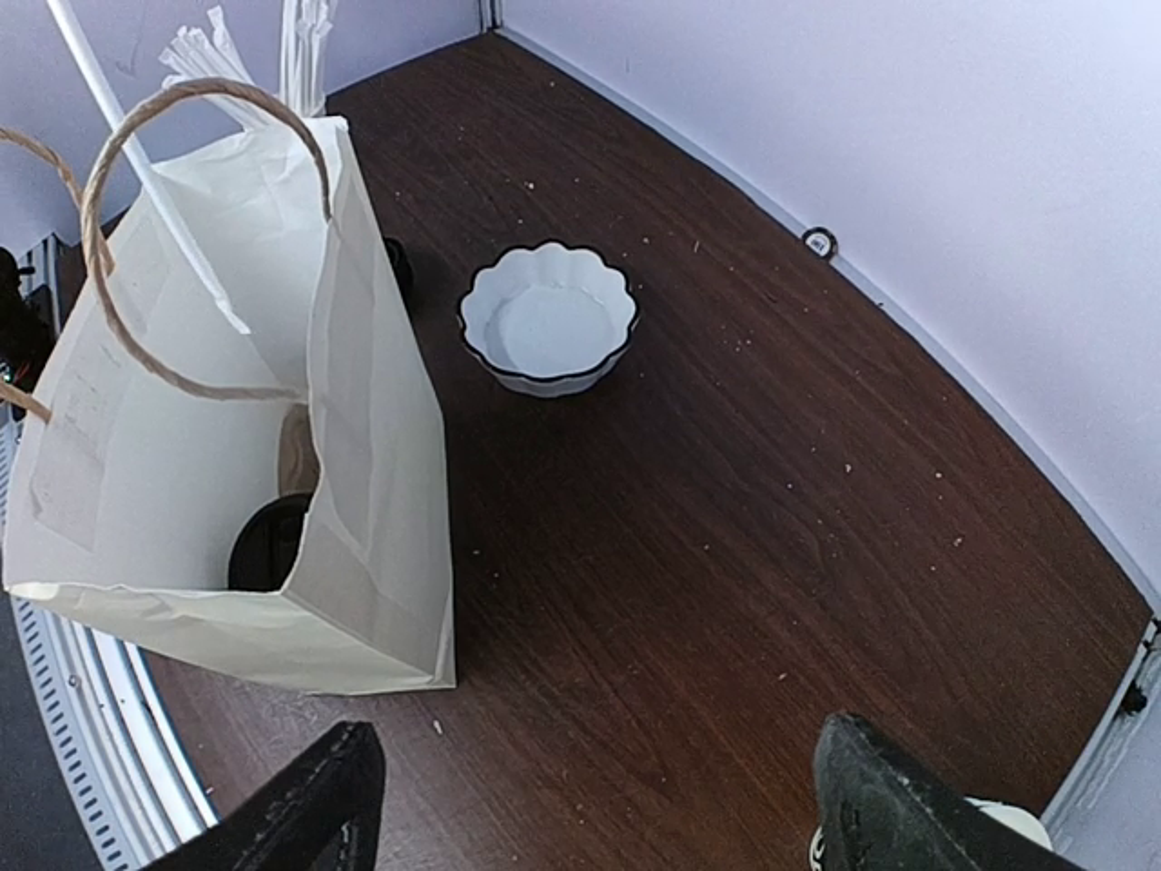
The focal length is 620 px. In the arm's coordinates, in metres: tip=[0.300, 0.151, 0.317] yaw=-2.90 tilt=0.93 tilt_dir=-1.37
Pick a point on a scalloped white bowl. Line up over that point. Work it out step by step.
Scalloped white bowl: pixel (550, 313)
Where the gripper would land: (576, 752)
Error right in the picture ≈ -0.021 m
Error up in the picture ≈ 0.339 m
Picture right, in the arm's axes = (cos(yaw), sin(yaw)) = (cos(-2.90), sin(-2.90)) = (-0.971, -0.239)
Picture up, in the arm's axes = (-sin(yaw), cos(yaw)) = (0.239, -0.971)
Move = error right · picture right + error up · picture up = -0.021 · (-0.971, -0.239) + 0.339 · (0.239, -0.971) = (0.101, -0.324) m
New position = tip + move = (0.300, 0.151) + (0.101, -0.324) = (0.401, -0.173) m
Distance to move = √(0.101² + (-0.324)²) = 0.339 m
Lined up already (within 0.02 m)? 0.339 ≥ 0.02, so no
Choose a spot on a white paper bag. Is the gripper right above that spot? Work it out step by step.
White paper bag: pixel (142, 479)
Where the gripper would land: (576, 752)
Error right in the picture ≈ -0.213 m
Error up in the picture ≈ 0.104 m
Picture right, in the arm's axes = (cos(yaw), sin(yaw)) = (cos(-2.90), sin(-2.90)) = (-0.971, -0.239)
Picture up, in the arm's axes = (-sin(yaw), cos(yaw)) = (0.239, -0.971)
Move = error right · picture right + error up · picture up = -0.213 · (-0.971, -0.239) + 0.104 · (0.239, -0.971) = (0.232, -0.050) m
New position = tip + move = (0.300, 0.151) + (0.232, -0.050) = (0.532, 0.101) m
Distance to move = √(0.232² + (-0.050)²) = 0.237 m
Lined up (within 0.02 m)? 0.237 ≥ 0.02, so no
